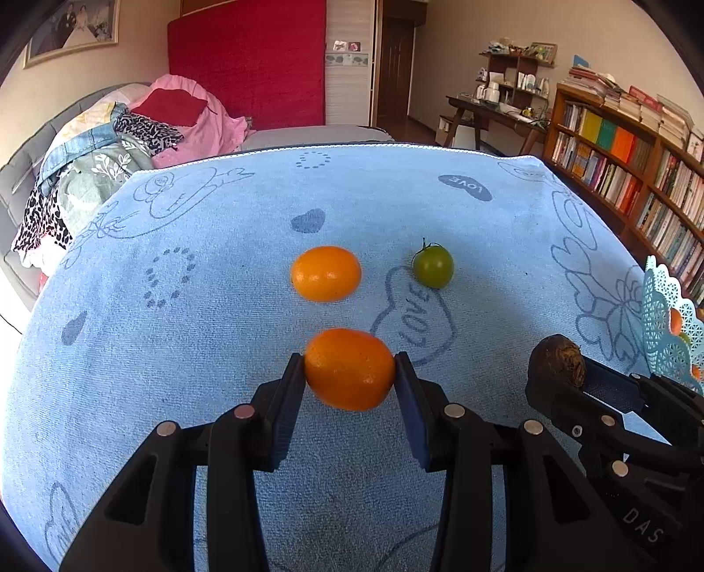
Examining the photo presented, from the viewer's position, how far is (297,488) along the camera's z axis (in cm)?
10.1

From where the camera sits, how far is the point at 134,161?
2.074ft

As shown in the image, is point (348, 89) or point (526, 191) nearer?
point (526, 191)

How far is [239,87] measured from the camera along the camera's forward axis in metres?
2.091

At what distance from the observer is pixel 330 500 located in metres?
0.099

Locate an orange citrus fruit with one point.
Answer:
(349, 368)

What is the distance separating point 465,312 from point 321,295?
3.96 inches

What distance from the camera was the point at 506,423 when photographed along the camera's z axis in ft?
0.405

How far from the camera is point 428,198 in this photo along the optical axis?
281mm

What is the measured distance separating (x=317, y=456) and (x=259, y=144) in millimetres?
1887

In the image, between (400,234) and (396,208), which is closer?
(400,234)

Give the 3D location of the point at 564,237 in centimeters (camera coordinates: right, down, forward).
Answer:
(26.5, -6.6, 25.1)

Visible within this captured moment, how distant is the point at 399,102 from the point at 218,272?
5.683m

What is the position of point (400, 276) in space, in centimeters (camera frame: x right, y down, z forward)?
(3.8, -1.0, 19.8)

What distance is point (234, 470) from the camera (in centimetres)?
5.2

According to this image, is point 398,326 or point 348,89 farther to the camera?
point 348,89

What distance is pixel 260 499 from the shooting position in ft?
0.311

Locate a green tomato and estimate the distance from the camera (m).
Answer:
(434, 266), 0.178 m

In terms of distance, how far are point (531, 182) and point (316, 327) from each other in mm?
411
